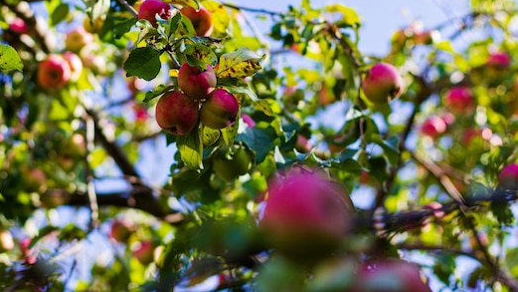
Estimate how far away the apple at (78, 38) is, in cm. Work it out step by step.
Opposite edges: (66, 50), (86, 30)
Actual size ≈ 4.8 cm
Size in the image = sqrt((86 - 66)^2 + (50 - 30)^2) = 28 px
Focal length ≈ 1590 px
Depth = focal length * actual size / size in the image = 1590 * 4.8 / 28 = 272.6 cm
